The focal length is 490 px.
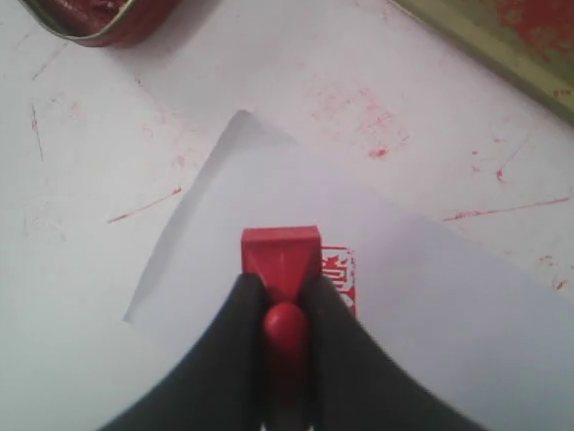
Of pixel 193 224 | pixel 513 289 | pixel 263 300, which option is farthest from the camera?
pixel 193 224

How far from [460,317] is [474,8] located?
10.2cm

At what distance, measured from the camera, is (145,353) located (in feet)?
0.67

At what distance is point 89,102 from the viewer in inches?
8.14

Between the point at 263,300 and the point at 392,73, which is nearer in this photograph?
the point at 263,300

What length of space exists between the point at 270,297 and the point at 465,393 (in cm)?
9.7

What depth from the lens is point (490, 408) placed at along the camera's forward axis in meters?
0.17

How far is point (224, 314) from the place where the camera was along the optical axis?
0.324ft

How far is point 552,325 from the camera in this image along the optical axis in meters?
0.16

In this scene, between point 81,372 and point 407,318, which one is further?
point 81,372

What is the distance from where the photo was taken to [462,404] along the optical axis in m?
0.17

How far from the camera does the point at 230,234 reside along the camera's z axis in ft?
0.63

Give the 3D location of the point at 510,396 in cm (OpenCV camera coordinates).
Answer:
(7.4, 6.0, 16.8)

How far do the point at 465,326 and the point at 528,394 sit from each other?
28mm

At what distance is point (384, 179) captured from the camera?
17.5cm

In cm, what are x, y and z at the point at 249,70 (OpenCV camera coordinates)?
(-1.4, -5.5, 18.6)

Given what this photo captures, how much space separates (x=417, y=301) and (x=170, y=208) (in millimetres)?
101

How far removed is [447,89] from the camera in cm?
16.7

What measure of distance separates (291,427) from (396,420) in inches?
1.88

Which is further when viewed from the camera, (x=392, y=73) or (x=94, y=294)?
(x=94, y=294)

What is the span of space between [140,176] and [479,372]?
146 mm

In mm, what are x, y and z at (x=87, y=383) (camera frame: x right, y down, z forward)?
(-85, 72, 214)

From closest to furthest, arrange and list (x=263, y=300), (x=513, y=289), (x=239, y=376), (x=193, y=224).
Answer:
(x=239, y=376) < (x=263, y=300) < (x=513, y=289) < (x=193, y=224)
